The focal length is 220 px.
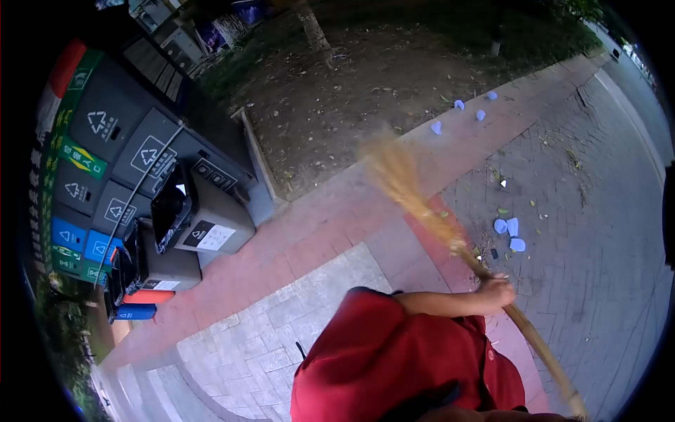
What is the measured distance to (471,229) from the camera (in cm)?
124.9

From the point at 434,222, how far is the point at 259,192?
58.26 inches

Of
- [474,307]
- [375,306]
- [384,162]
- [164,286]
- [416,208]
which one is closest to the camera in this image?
[375,306]

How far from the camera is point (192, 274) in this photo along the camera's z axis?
1590 mm

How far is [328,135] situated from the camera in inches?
69.57

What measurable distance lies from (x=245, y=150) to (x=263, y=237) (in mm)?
985

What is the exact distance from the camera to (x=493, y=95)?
156.2 cm

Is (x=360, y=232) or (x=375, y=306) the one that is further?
(x=360, y=232)

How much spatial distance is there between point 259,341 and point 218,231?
36.69 inches

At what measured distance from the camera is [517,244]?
1.125 m

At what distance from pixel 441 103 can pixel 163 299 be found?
153.65 inches

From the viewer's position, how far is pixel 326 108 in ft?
6.002

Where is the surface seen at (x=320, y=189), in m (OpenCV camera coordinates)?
(-0.223, -0.200, 1.662)

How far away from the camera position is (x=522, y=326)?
303 millimetres

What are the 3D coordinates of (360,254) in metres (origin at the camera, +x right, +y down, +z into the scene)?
(0.072, 0.256, 1.395)

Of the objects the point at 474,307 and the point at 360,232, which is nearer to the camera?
the point at 474,307

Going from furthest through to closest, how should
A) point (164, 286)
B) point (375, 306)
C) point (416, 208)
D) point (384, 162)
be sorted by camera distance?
point (164, 286) > point (384, 162) > point (416, 208) > point (375, 306)

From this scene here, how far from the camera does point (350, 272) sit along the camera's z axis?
1390 mm

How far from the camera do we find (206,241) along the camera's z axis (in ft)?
4.164

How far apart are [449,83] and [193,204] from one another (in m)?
2.325

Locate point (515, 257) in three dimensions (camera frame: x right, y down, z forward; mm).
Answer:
(1139, 286, 1139)

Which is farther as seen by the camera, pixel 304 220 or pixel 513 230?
pixel 304 220

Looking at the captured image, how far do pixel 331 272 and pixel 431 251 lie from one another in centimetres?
66.7
